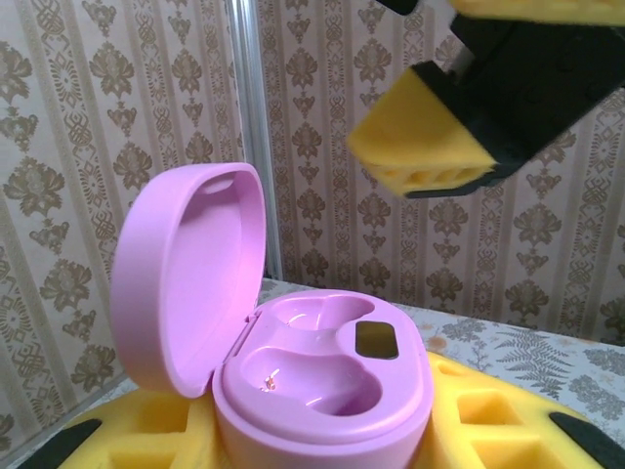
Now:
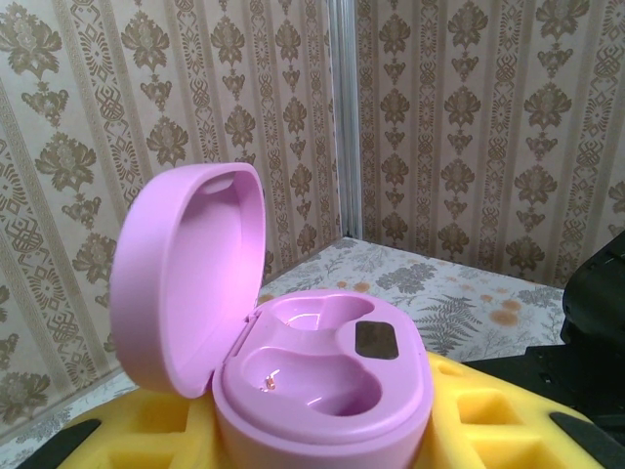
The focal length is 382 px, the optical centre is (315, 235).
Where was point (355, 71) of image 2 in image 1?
[264, 105]
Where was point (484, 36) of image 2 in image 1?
[389, 73]
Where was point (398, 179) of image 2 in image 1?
[316, 214]
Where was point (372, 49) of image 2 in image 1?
[280, 82]
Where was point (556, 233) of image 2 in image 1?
[471, 263]
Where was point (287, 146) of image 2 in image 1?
hidden
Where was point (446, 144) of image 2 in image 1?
[361, 178]
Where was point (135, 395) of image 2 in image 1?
on the gripper
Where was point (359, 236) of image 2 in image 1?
[279, 276]
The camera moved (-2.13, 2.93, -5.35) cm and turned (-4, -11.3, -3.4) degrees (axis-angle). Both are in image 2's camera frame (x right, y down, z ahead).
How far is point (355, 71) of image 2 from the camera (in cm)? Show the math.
Same point in image 1: (264, 105)
Lens distortion: small
Corrected for the turn = (264, 105) rotated by (4, 11.3, 3.4) degrees = (348, 75)
Shift in x = 348 − 355 = -7 px, too small to triangulate
Depth ≈ 81.5 cm
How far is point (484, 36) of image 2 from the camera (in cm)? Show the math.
Same point in image 1: (389, 73)
Lens distortion: small
Corrected for the turn = (389, 73) rotated by (4, 11.3, 3.4) degrees = (487, 36)
Shift in x = 487 − 484 = 3 px, too small to triangulate
Depth ≈ 64.0 cm
